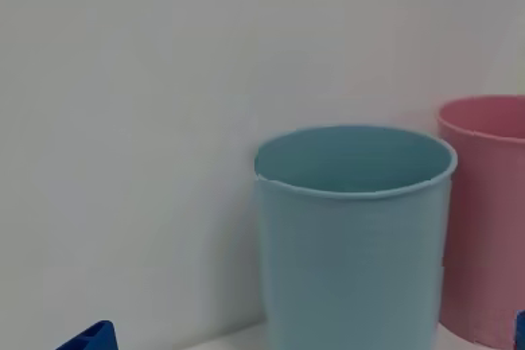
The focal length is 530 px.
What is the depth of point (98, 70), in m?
0.423
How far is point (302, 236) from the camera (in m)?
0.372
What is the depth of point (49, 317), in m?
0.474
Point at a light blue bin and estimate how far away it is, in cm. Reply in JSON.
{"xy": [350, 248], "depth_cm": 36.6}
